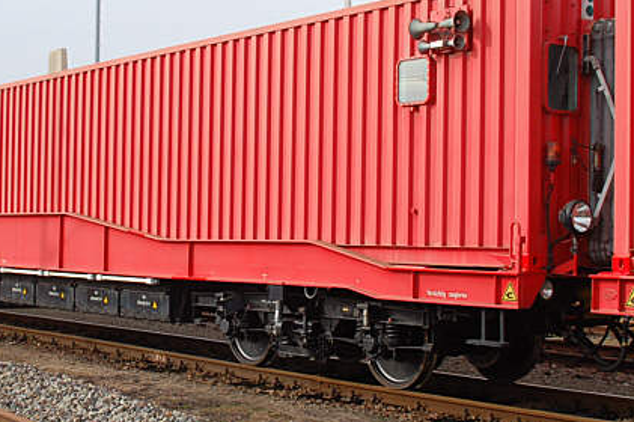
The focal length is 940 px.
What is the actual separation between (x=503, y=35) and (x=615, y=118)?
3.78 ft

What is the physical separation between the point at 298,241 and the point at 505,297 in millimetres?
2463

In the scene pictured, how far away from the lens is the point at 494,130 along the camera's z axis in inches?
313

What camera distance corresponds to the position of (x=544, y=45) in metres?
7.84

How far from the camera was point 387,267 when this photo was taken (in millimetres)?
8512

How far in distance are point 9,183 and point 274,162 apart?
5.88 meters

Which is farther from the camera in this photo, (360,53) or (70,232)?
(70,232)

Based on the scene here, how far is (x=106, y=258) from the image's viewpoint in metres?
11.9

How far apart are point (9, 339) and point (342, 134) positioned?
21.2 feet

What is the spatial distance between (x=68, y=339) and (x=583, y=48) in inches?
293

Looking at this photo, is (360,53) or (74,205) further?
(74,205)

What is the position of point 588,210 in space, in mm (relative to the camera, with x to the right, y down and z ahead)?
(2146, -5, 7786)

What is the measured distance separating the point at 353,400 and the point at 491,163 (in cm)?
253

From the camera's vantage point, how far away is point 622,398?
8645mm

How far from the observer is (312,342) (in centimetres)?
968

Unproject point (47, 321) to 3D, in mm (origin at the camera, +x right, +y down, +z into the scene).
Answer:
(-4686, 1930, 16041)

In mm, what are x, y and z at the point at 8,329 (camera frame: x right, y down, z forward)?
(-4471, 1717, 13308)

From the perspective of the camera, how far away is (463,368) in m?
11.4

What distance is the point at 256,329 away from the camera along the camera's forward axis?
34.0 feet

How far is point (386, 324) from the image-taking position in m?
8.95

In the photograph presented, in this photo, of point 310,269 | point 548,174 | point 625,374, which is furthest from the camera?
point 625,374

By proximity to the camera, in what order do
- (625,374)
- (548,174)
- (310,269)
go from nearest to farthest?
(548,174) < (310,269) < (625,374)

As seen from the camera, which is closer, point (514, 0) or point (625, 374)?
point (514, 0)
